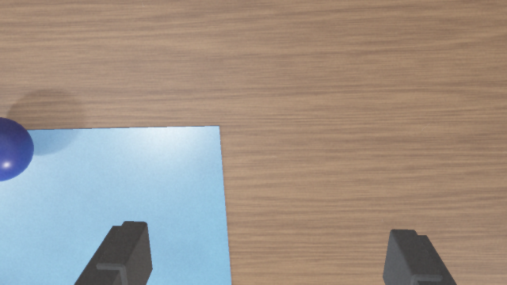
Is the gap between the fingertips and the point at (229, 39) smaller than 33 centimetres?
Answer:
yes
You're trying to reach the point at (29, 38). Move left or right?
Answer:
left
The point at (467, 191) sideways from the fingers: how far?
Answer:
14.1 centimetres right
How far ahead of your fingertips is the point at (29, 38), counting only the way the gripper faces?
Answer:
15.7 centimetres
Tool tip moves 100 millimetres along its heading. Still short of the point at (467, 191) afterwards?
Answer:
yes
